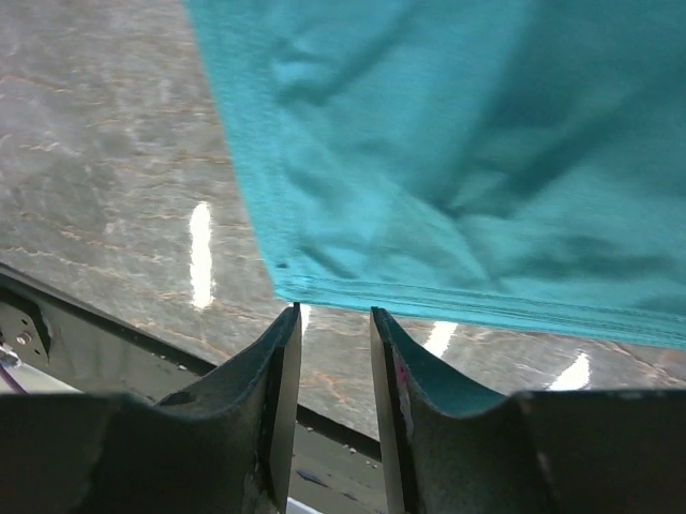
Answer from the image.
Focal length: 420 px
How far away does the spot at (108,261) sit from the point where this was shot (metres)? Somewhere near 0.261 m.
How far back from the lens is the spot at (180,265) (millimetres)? Depth: 237 mm.
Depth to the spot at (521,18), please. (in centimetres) Somewhere near 11.8 cm.
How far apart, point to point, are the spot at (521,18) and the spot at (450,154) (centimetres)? Best guess: 4.4 cm.
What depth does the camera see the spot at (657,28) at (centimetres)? Roughly 10.9 cm.
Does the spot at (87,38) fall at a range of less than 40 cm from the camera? yep
